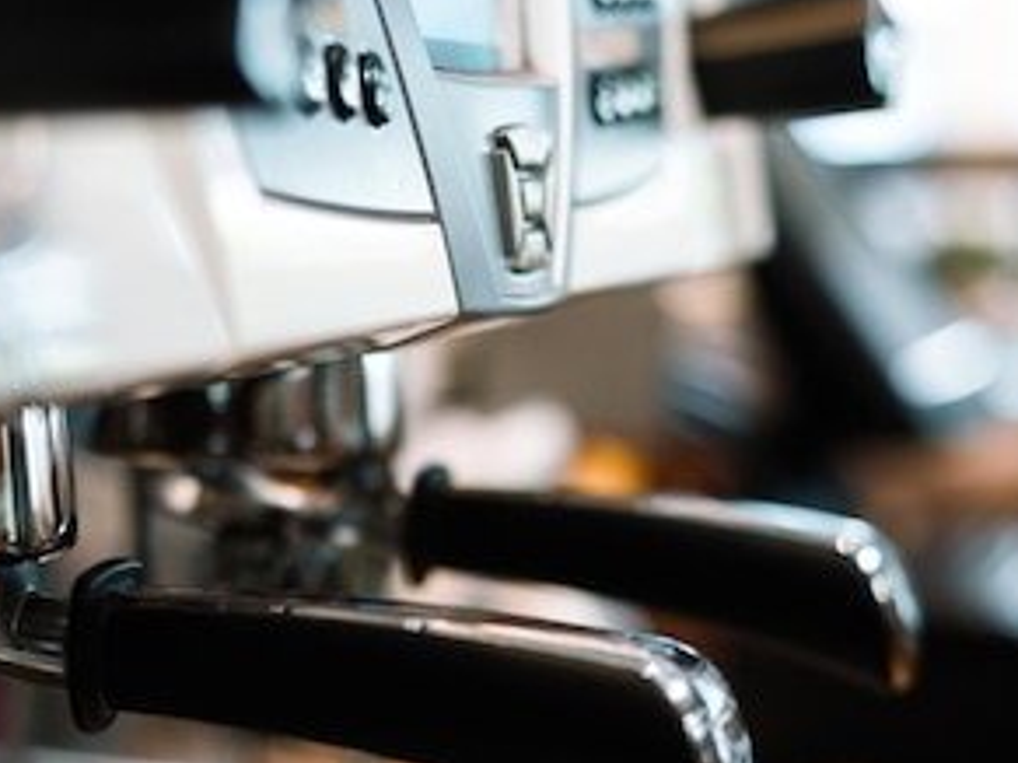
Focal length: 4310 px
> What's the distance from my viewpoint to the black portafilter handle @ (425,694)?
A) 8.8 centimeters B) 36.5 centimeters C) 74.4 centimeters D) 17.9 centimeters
C)
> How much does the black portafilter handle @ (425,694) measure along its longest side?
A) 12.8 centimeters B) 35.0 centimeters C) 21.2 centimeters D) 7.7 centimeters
A)
